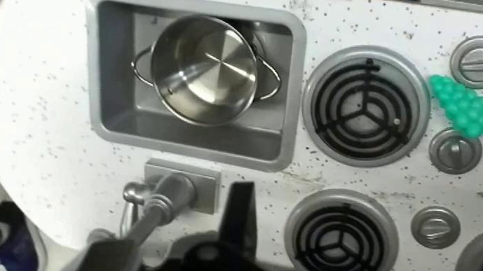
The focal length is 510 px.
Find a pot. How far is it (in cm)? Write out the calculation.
Pixel: (205, 70)
Edges: (165, 29), (242, 113)
Size in the image = √((242 - 165)² + (113 - 29)²) = 114 px
Physical size ≈ 12.8 cm
Depth = focal length · physical size / size in the image = 510 · 12.8 / 114 = 57.3 cm
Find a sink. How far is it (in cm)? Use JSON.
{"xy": [195, 140], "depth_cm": 61.7}
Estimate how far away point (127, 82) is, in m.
0.635
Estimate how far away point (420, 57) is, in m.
0.523
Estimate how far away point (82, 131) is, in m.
0.653
